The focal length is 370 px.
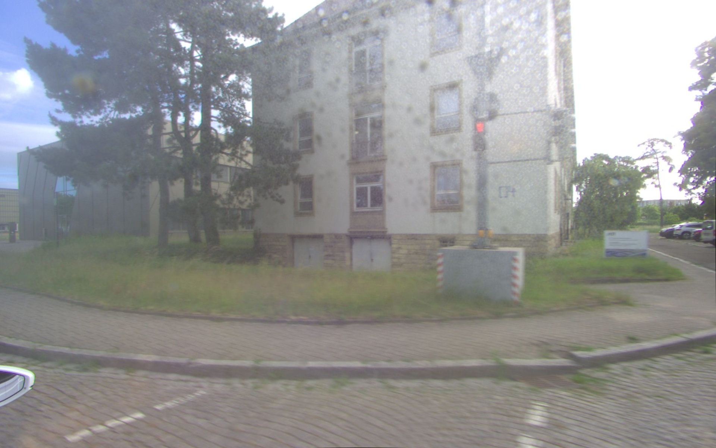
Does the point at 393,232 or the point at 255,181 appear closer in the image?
the point at 255,181

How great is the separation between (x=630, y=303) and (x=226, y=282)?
7668 millimetres

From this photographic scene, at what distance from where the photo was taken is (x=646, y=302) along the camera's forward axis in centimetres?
762

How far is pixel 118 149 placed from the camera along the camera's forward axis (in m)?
13.6

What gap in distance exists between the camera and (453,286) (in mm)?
6741

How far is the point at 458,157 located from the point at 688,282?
913cm

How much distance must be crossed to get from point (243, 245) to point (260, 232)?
2101 millimetres

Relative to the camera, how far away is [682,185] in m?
41.5

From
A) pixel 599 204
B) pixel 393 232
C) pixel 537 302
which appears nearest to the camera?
pixel 537 302

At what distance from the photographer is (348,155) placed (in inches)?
772

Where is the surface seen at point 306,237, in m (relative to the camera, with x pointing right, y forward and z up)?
(-3.07, 21.65, -0.37)

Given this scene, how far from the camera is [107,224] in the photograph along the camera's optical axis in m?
33.1

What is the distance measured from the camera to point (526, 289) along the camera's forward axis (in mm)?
6798

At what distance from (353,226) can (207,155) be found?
7961 mm

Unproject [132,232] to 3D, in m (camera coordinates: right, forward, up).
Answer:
(-19.14, 30.99, -0.11)

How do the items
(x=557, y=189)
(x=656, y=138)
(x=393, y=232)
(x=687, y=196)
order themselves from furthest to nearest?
(x=656, y=138) → (x=687, y=196) → (x=557, y=189) → (x=393, y=232)

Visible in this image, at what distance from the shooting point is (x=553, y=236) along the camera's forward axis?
56.0 feet

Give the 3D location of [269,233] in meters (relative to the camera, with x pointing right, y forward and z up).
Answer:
(-5.51, 22.68, -0.13)

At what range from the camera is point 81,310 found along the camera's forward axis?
258 inches

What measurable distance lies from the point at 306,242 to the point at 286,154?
5.76 metres

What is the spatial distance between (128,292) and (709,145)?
2621 centimetres

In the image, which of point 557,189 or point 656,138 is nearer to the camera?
point 557,189
